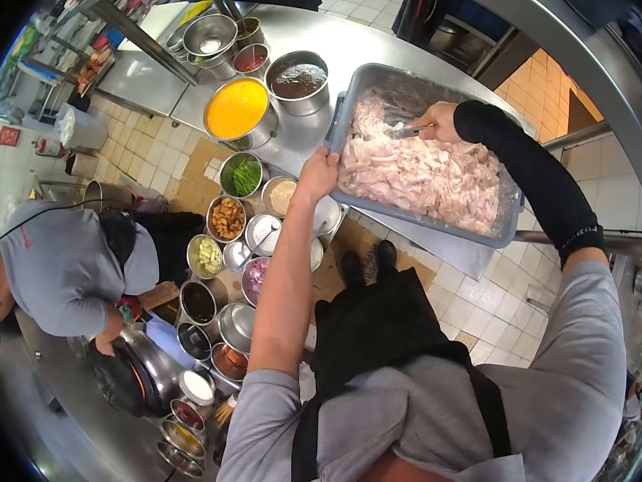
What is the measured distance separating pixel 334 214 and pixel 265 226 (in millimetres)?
210

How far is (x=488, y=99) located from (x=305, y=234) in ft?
2.40

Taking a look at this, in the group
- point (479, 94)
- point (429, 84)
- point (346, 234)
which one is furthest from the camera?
point (346, 234)

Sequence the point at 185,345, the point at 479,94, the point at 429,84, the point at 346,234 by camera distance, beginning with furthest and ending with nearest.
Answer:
the point at 346,234 → the point at 185,345 → the point at 479,94 → the point at 429,84

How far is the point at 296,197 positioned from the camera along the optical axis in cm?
44.2

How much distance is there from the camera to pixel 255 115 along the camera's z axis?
0.56 m

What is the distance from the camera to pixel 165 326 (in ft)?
2.83

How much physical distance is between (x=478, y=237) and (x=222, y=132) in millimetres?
680

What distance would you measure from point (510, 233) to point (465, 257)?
0.571ft

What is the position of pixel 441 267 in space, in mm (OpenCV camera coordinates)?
(745, 164, 1400)

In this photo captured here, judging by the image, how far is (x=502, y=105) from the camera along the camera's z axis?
0.55m

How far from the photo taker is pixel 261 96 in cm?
55.0

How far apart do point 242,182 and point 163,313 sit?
2.338 feet

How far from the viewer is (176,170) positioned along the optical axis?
1.57 metres

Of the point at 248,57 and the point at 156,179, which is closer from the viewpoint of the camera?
the point at 248,57

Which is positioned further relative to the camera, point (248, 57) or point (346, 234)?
point (346, 234)

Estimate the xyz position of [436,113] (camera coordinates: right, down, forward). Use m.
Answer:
(0.199, -0.225, 0.357)

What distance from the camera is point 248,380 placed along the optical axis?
0.951 ft

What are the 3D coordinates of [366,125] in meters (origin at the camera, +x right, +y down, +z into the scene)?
(0.102, -0.269, 0.525)

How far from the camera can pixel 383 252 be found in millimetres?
1424

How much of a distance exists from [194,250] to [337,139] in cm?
60.7

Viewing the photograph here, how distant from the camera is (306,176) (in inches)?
17.93
